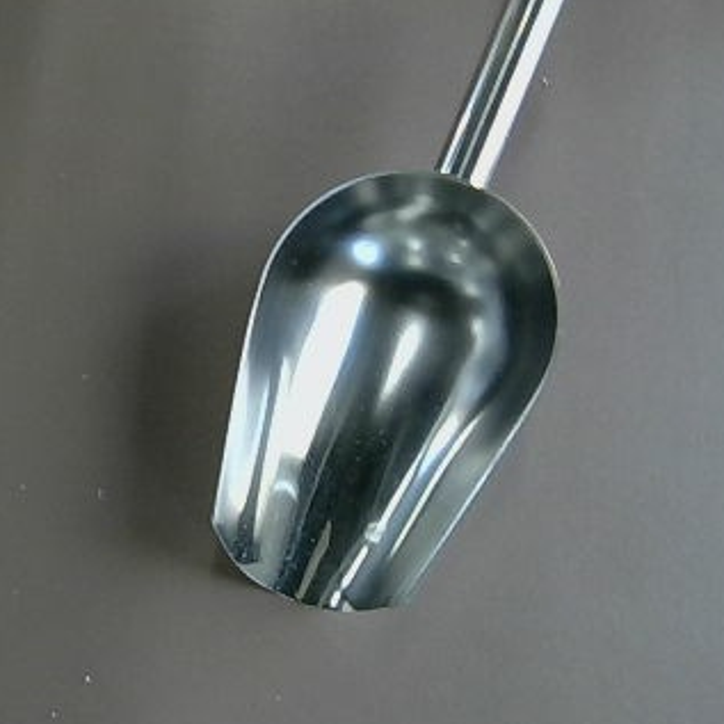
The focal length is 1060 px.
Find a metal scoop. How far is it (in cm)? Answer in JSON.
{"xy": [400, 341], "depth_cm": 36.4}
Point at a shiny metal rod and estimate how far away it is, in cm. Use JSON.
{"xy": [508, 69], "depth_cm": 34.3}
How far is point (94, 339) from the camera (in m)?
0.381
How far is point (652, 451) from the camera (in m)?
0.369
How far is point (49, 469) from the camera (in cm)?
37.2
